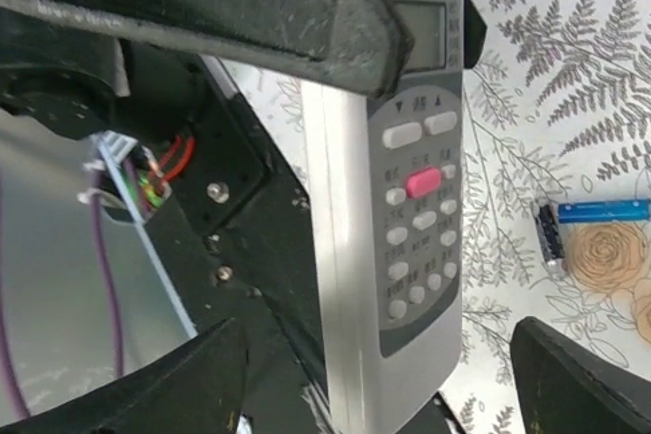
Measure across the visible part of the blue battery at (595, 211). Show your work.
Physical size ≈ 4.2 cm
Edge pixels: (557, 213), (650, 209)
Size in pixels = √((650 - 557)² + (213 - 209)²) = 93 px
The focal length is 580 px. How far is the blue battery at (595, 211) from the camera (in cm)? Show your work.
Depth = focal length · physical size / size in pixels = 580 · 4.2 / 93 = 26.2 cm
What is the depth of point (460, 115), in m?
0.15
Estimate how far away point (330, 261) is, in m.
0.13
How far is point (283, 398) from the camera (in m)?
0.36
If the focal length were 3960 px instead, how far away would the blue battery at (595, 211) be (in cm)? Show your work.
Depth = focal length · physical size / size in pixels = 3960 · 4.2 / 93 = 178.8 cm
